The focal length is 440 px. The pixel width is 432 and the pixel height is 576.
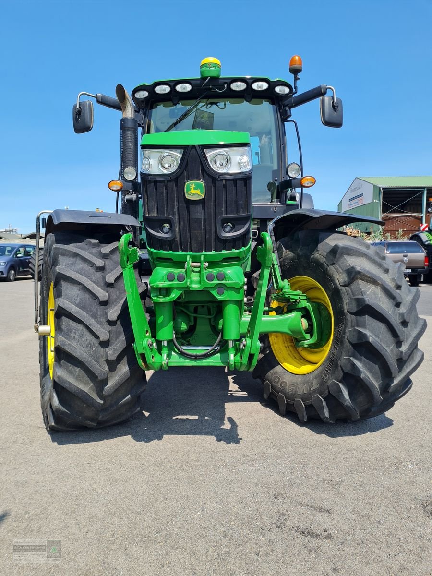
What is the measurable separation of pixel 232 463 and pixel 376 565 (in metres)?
1.05

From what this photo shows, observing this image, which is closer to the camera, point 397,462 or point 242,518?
point 242,518

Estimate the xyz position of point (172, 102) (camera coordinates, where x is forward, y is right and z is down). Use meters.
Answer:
(4.10, -0.41, -1.74)

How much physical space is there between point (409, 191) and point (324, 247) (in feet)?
125

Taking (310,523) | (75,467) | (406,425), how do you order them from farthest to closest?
(406,425) > (75,467) > (310,523)

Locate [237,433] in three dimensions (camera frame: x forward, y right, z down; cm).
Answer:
(321, 16, 106)

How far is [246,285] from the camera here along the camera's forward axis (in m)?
3.84

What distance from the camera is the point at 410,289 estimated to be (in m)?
3.26

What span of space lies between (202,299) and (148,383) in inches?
71.7

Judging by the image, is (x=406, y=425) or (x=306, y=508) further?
(x=406, y=425)

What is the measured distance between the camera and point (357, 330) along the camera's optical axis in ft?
9.59

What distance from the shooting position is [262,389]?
4.26 metres

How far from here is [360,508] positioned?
229 centimetres

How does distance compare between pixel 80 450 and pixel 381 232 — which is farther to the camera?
pixel 381 232

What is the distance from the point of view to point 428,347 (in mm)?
6082

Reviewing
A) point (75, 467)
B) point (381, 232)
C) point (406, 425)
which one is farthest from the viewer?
point (381, 232)

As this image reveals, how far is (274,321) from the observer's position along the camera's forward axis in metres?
3.10

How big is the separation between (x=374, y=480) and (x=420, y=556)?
0.64 m

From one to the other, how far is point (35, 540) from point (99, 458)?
0.79m

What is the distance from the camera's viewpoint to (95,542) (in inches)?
79.5

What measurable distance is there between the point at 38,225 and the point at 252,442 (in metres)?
2.76

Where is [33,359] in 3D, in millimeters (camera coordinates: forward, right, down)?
(5539, -2300, 900)

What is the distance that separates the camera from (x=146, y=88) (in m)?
4.00
